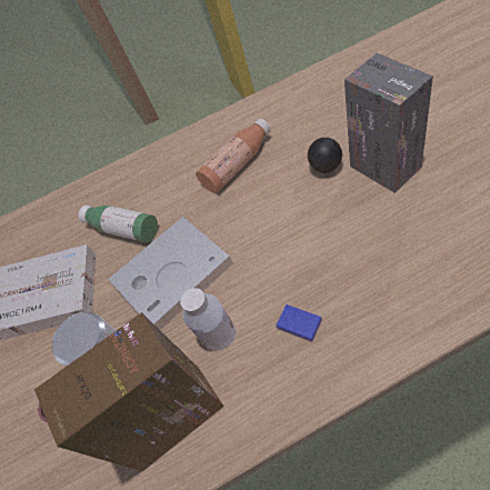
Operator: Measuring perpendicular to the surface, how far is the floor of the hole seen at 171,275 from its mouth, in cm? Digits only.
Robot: 0.6
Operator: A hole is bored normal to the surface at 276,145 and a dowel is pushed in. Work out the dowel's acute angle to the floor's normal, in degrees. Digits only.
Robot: 0
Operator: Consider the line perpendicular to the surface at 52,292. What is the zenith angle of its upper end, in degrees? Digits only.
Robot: 0
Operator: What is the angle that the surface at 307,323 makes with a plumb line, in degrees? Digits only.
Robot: 90
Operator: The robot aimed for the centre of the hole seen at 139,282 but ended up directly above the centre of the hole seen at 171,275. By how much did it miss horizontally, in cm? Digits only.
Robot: 5.0
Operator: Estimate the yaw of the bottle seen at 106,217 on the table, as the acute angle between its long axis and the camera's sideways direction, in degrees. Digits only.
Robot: 23
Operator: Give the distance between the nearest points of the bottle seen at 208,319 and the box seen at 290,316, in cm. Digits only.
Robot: 5.8
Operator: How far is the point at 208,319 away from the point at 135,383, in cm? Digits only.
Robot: 14.5
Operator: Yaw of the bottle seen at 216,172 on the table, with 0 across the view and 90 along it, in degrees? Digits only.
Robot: 48
